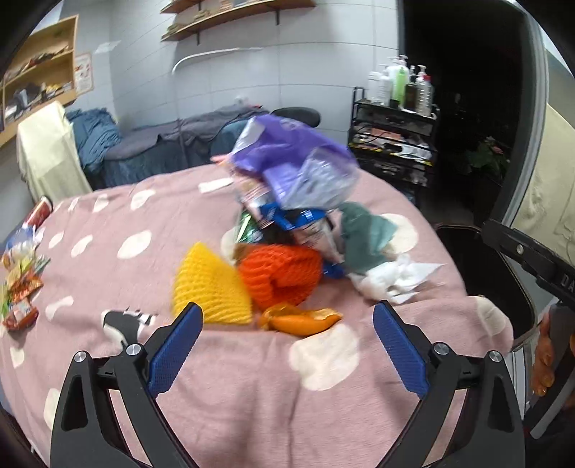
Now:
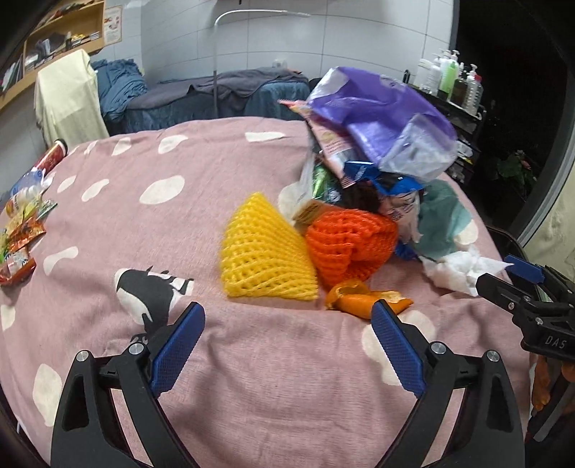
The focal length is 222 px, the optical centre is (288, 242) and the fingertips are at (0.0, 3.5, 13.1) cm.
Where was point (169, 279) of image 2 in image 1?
[138, 315]
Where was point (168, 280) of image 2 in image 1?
[137, 316]
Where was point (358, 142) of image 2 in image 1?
[271, 185]
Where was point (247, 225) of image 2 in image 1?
[189, 270]
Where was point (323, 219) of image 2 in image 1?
[248, 257]
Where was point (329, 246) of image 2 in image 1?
[252, 278]
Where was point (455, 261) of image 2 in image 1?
[377, 273]
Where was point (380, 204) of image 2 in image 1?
[293, 237]
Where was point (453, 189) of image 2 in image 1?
[365, 207]
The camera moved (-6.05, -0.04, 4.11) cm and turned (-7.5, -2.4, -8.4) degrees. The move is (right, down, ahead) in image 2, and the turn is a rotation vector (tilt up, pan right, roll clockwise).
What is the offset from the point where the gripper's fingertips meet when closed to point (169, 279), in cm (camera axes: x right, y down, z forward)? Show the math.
Match in image 1: (138, 315)
Lens distortion: too large to triangulate
Estimated depth ≈ 14.4 cm
Right of the camera ≈ -8.8 cm
Down from the camera ≈ 2.7 cm
Offset = (right, down, depth) - fingertips = (-8.8, 2.7, 14.4) - (0.0, 3.5, 13.1) = (-8.8, -0.8, 1.3) cm
Between the fingers? no
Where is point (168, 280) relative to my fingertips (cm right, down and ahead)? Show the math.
Match in image 1: (137, 316)
Lens distortion: too large to triangulate
Estimated depth ≈ 14.1 cm
Right of the camera ≈ -8.7 cm
Down from the camera ≈ 2.8 cm
Offset = (right, down, depth) - fingertips = (-8.7, 2.8, 14.1) - (0.0, 3.5, 13.1) = (-8.7, -0.7, 1.0) cm
Between the fingers? no
